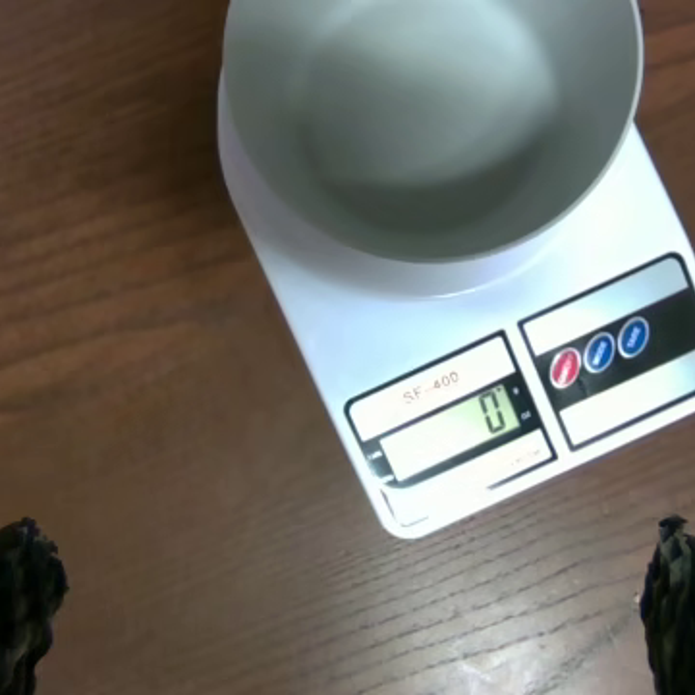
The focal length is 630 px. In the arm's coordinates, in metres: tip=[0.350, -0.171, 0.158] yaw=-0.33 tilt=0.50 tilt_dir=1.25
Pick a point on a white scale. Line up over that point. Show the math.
White scale: at (502, 363)
Spot straight below the gripper: (356, 454)
Error right in the image ≈ 0.056 m
Error up in the image ≈ 0.035 m
Image right, in the arm's axes = (cos(yaw), sin(yaw)) = (cos(-0.33), sin(-0.33)) = (0.946, -0.324)
Image up, in the arm's axes = (-sin(yaw), cos(yaw)) = (0.324, 0.946)
Move = error right × image right + error up × image up = 0.056 × (0.946, -0.324) + 0.035 × (0.324, 0.946) = (0.064, 0.015) m
New position = tip + move = (0.350, -0.171) + (0.064, 0.015) = (0.414, -0.156) m
Distance to move = √(0.064² + 0.015²) = 0.066 m
Lined up to begin with (within 0.02 m)? 0.066 ≥ 0.02, so no
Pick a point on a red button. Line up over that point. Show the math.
Red button: at (568, 363)
Spot straight below the gripper: (356, 454)
Error right in the image ≈ 0.081 m
Error up in the image ≈ 0.035 m
Image right, in the arm's axes = (cos(yaw), sin(yaw)) = (cos(-0.33), sin(-0.33)) = (0.946, -0.324)
Image up, in the arm's axes = (-sin(yaw), cos(yaw)) = (0.324, 0.946)
Move = error right × image right + error up × image up = 0.081 × (0.946, -0.324) + 0.035 × (0.324, 0.946) = (0.088, 0.007) m
New position = tip + move = (0.350, -0.171) + (0.088, 0.007) = (0.438, -0.164) m
Distance to move = √(0.088² + 0.007²) = 0.088 m
Lined up to begin with (within 0.02 m)? 0.088 ≥ 0.02, so no
